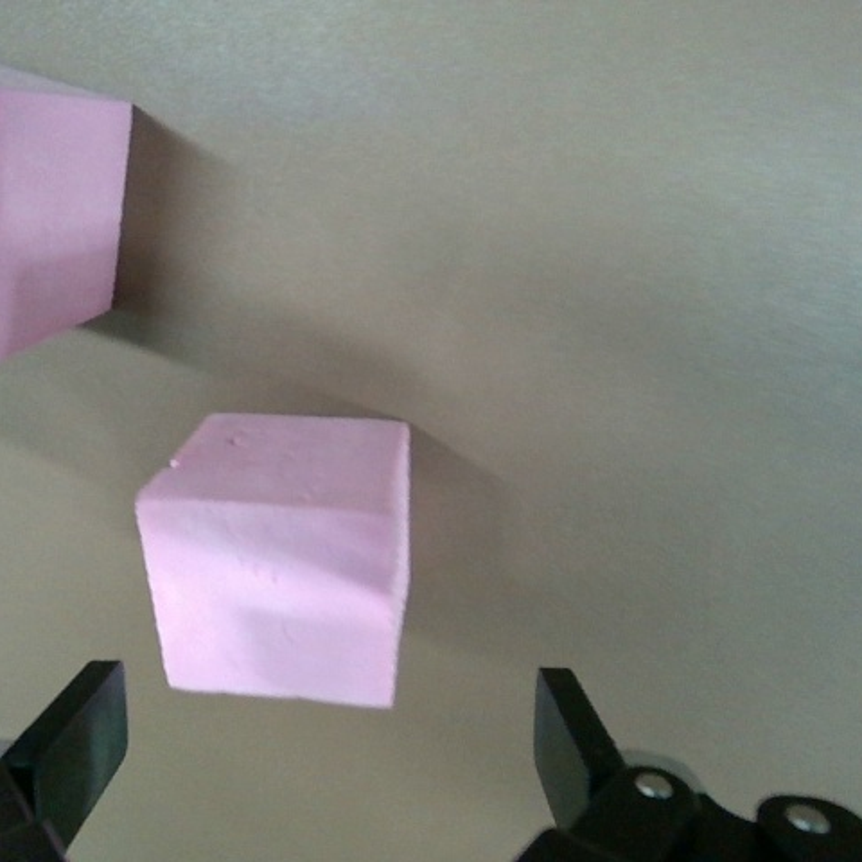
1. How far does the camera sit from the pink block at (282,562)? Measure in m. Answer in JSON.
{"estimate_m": 0.17}
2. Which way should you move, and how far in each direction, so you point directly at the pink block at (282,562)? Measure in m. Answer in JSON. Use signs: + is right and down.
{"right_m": -0.01, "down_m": -0.03}
